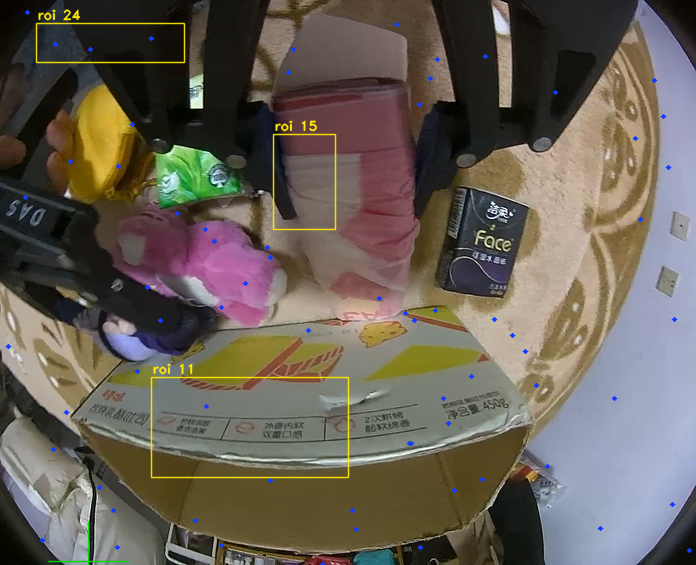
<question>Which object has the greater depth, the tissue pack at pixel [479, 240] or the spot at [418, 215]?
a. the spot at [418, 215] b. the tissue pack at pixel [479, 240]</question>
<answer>b.</answer>
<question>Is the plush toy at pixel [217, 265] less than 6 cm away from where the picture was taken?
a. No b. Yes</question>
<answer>a.</answer>
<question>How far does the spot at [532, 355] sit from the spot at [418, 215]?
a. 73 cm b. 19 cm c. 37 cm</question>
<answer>b.</answer>
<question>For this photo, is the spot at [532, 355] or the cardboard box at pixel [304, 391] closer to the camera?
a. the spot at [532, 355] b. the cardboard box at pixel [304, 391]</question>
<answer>b.</answer>
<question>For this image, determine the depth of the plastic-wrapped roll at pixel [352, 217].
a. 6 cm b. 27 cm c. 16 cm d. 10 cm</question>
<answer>d.</answer>
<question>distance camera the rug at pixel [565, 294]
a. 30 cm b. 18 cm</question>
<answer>b.</answer>
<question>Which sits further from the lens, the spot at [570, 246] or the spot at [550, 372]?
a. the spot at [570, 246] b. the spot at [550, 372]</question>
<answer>b.</answer>
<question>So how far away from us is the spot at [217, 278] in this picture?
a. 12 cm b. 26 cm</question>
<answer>a.</answer>
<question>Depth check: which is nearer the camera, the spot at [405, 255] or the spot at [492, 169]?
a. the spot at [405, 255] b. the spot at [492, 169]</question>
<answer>a.</answer>
